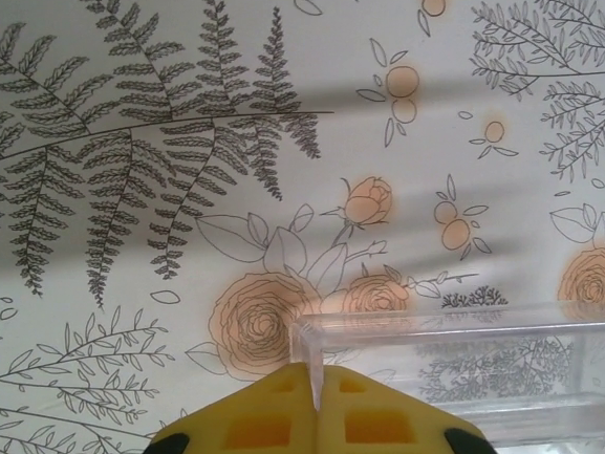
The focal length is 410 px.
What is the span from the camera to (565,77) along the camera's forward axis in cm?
16.2

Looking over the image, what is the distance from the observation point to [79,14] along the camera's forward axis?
12.1 centimetres

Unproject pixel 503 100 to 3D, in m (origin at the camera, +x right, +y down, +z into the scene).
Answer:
(0.078, -0.049, 0.157)

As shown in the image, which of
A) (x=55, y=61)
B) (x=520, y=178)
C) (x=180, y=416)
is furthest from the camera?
(x=520, y=178)

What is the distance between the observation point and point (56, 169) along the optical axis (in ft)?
0.41

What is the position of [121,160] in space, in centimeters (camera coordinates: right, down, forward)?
(-5.7, -2.1, 12.8)

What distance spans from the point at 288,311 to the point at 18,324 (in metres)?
0.09

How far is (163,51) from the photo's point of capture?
0.418 feet

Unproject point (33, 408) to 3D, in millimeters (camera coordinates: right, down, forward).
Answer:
(-87, 59, 130)

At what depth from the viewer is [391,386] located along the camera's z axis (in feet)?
0.53

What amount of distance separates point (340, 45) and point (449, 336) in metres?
0.12

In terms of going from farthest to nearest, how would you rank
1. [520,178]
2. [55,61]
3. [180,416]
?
[520,178]
[180,416]
[55,61]

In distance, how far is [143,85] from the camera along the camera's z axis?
0.418 feet

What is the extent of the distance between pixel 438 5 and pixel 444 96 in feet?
0.10

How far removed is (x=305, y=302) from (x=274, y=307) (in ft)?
0.04

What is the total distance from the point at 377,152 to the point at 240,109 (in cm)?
5.0

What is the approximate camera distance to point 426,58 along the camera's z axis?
0.15m

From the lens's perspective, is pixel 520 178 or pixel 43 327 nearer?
pixel 43 327

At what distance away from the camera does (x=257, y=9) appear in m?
0.13

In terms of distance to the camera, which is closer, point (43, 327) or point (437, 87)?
point (43, 327)

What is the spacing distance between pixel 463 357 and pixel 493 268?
0.04 meters

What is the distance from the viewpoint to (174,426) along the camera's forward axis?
0.215ft

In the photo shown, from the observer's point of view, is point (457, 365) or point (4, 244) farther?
point (457, 365)
